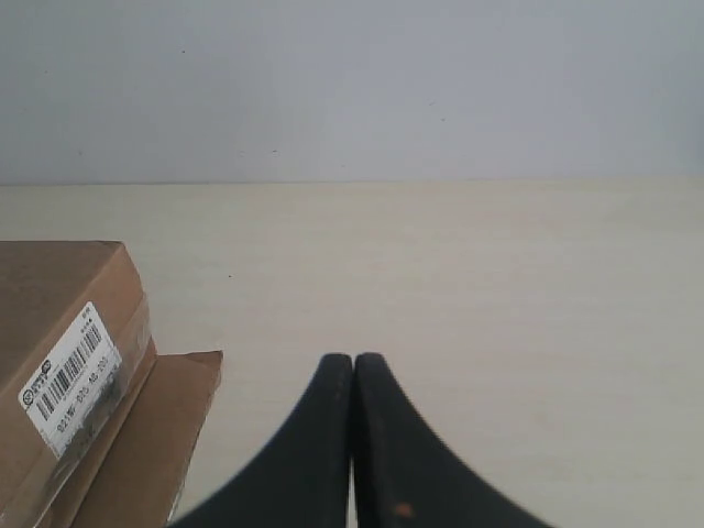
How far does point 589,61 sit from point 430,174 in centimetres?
21.6

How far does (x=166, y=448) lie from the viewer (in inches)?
13.45

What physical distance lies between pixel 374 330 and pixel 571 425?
15.8 centimetres

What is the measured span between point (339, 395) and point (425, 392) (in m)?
0.303

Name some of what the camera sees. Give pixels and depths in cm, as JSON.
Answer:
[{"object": "white barcode label", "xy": [73, 378], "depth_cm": 29.4}]

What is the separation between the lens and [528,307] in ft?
1.528

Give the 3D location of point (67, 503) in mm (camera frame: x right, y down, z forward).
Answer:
(-151, 139, 292)

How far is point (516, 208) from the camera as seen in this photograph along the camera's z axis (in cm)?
62.9

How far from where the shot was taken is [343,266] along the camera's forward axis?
526 mm

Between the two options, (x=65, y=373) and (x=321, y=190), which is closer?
(x=65, y=373)

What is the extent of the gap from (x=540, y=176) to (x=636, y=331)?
299 mm

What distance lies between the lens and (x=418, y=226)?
0.596m

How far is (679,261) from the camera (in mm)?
526

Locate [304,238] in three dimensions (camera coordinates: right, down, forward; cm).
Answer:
(-4.9, -0.5, 57.7)

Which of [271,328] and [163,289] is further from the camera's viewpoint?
[163,289]

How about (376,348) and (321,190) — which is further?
(321,190)

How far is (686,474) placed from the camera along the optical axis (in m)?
0.323

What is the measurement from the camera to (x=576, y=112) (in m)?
0.644
